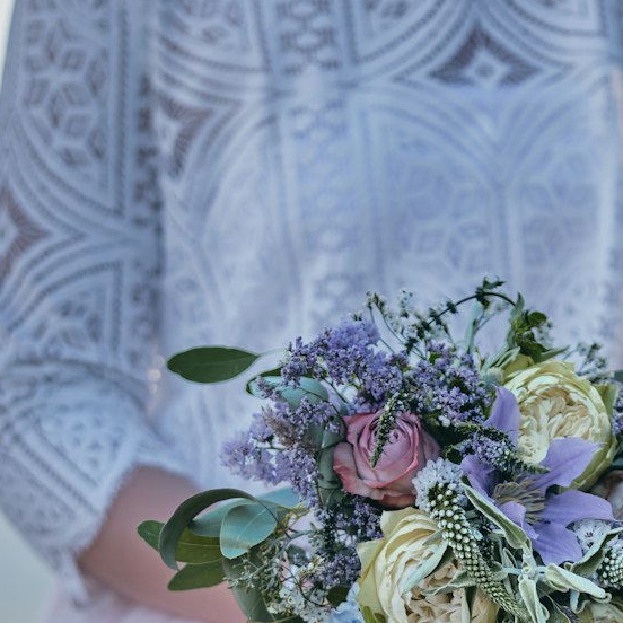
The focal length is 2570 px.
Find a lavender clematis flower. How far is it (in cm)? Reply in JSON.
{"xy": [540, 489], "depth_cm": 110.1}
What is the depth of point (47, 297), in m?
1.40
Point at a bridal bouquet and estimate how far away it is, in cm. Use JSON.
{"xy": [472, 569], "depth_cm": 107.0}
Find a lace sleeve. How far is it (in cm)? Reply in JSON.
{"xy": [71, 233], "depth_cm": 140.9}
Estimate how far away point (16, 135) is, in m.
1.41
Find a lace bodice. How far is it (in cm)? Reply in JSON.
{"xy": [393, 122], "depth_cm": 141.4}
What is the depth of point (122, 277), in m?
1.42
